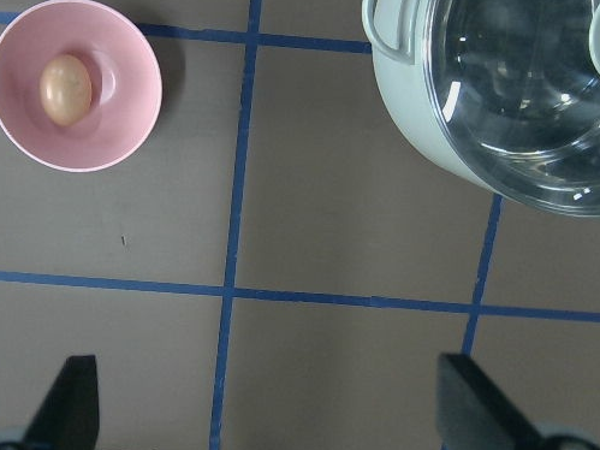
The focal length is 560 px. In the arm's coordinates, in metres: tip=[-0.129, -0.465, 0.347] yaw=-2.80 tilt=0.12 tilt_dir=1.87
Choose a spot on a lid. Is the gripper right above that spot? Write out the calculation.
Lid: at (512, 78)
Going straight down, the gripper lands at: (236, 145)
Gap right in the image ≈ 0.212 m
Gap up in the image ≈ 0.062 m
Image right, in the arm's axes = (cos(yaw), sin(yaw)) = (cos(-2.80), sin(-2.80)) = (-0.942, -0.335)
Image up, in the arm's axes = (-sin(yaw), cos(yaw)) = (0.335, -0.942)
Move = gap right * image right + gap up * image up = 0.212 * (-0.942, -0.335) + 0.062 * (0.335, -0.942) = (-0.179, -0.129) m
Goal = tip + move = (-0.129, -0.465) + (-0.179, -0.129) = (-0.308, -0.594) m
Length of the move = sqrt((-0.179)^2 + (-0.129)^2) = 0.221 m
Lined up (within 0.02 m)? 0.221 >= 0.02, so no
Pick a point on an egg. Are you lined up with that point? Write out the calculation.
Egg: at (64, 82)
Going straight down, the gripper lands at: (236, 145)
Gap right in the image ≈ -0.140 m
Gap up in the image ≈ 0.059 m
Image right, in the arm's axes = (cos(yaw), sin(yaw)) = (cos(-2.80), sin(-2.80)) = (-0.942, -0.335)
Image up, in the arm's axes = (-sin(yaw), cos(yaw)) = (0.335, -0.942)
Move = gap right * image right + gap up * image up = -0.140 * (-0.942, -0.335) + 0.059 * (0.335, -0.942) = (0.152, -0.009) m
Goal = tip + move = (-0.129, -0.465) + (0.152, -0.009) = (0.023, -0.474) m
Length of the move = sqrt(0.152^2 + (-0.009)^2) = 0.152 m
Lined up (within 0.02 m)? 0.152 >= 0.02, so no
